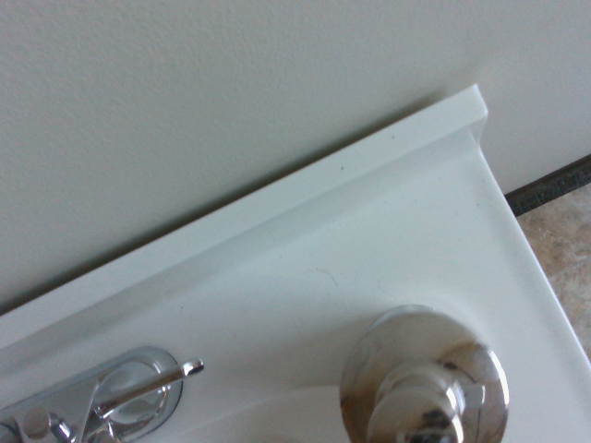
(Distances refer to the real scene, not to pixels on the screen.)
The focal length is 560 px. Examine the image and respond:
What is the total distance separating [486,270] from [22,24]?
0.275 meters

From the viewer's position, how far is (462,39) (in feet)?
0.834

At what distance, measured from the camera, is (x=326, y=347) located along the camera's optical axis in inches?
13.57

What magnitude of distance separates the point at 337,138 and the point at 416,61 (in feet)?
0.203

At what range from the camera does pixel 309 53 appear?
216 mm

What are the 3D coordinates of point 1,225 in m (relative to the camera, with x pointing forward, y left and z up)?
(0.243, 0.127, -0.004)

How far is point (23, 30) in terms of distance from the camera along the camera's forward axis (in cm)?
15.5

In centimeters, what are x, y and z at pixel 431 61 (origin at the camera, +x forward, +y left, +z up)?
(26.1, -6.3, 7.2)

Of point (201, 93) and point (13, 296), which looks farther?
point (13, 296)

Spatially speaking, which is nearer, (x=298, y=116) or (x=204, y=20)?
(x=204, y=20)

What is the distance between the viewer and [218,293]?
356 mm

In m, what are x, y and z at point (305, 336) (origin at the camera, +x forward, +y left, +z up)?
(0.347, -0.005, -0.075)

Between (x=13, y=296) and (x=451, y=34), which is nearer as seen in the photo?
(x=451, y=34)

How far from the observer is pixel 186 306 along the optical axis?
1.177ft

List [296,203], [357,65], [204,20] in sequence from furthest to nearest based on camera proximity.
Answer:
1. [296,203]
2. [357,65]
3. [204,20]

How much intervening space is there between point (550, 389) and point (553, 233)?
0.844 meters

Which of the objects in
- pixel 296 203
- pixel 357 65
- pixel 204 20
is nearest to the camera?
pixel 204 20

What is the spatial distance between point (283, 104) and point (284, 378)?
181 mm

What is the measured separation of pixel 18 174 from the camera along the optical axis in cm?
21.3

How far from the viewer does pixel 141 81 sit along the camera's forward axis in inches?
7.57

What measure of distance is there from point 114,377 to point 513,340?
0.780 ft

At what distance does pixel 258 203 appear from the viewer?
29.8 cm

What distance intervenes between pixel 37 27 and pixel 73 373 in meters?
0.270
